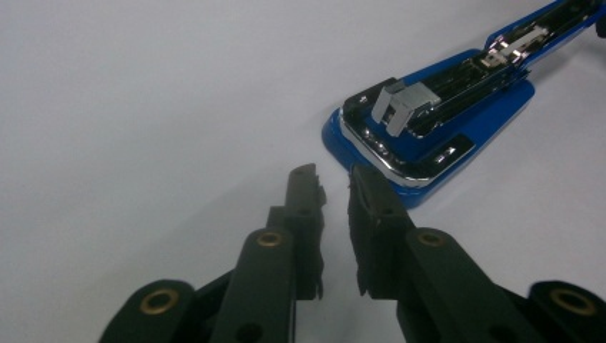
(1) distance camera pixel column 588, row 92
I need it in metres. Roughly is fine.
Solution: 0.21 metres
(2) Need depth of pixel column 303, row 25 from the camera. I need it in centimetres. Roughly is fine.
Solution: 20 centimetres
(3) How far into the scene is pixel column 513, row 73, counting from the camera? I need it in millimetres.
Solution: 167 millimetres
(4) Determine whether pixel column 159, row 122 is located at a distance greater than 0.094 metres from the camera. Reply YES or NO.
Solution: YES
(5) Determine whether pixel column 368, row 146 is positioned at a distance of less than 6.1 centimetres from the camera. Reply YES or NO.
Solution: NO
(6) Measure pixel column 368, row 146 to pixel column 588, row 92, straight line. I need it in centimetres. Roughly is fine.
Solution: 19 centimetres
